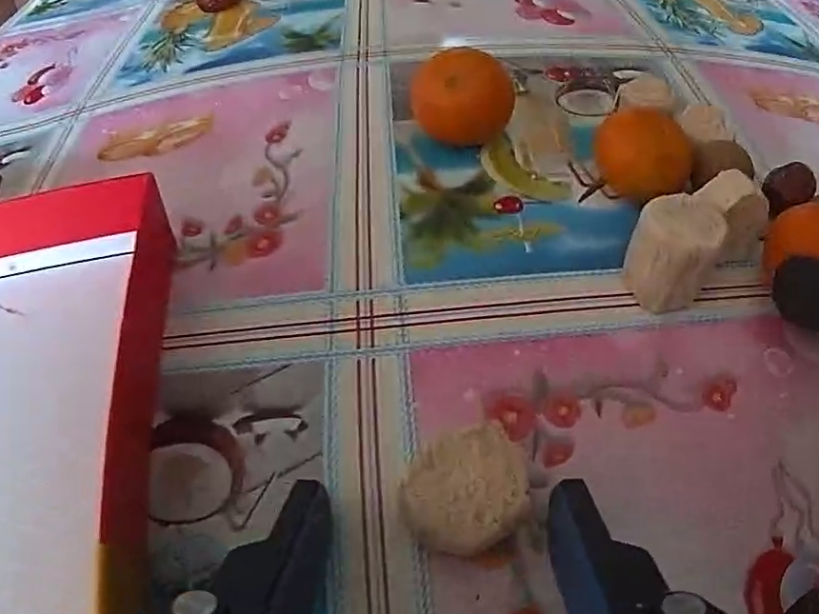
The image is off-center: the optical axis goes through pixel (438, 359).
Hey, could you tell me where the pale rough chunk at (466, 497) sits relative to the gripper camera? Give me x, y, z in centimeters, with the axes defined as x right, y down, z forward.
(0.6, 3.0, 11.6)
